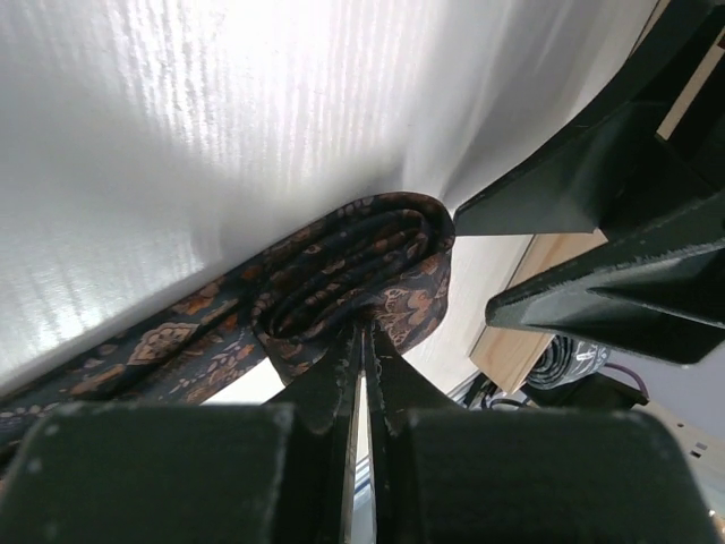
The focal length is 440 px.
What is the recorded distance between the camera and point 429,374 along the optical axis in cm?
36.2

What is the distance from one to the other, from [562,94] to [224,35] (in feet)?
0.598

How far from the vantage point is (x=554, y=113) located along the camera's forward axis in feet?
0.730

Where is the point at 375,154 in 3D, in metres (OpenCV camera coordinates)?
(0.003, -0.041, 0.148)

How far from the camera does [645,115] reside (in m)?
0.163

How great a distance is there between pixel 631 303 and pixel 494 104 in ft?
0.308

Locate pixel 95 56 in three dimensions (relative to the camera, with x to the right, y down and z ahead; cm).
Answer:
(-4.9, -4.0, 7.9)

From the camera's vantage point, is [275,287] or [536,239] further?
[536,239]

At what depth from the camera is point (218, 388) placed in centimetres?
13.9

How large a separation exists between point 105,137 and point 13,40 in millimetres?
21

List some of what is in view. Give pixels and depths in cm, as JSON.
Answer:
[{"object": "small coil", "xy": [358, 272], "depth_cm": 13.7}]

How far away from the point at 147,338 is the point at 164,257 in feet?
0.073

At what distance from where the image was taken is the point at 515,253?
12.53 inches

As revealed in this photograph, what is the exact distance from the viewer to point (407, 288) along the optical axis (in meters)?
0.140

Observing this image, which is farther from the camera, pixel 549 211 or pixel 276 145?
pixel 549 211

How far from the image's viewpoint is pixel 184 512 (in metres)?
0.029

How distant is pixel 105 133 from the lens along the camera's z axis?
0.088 m

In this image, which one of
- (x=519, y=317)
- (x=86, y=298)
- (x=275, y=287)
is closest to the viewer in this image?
(x=86, y=298)
